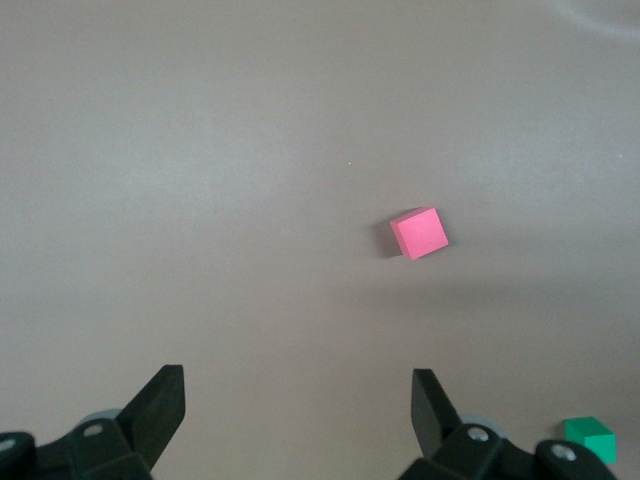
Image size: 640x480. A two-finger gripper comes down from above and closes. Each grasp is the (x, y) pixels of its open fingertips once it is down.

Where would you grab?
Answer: [[406, 207], [426, 257]]

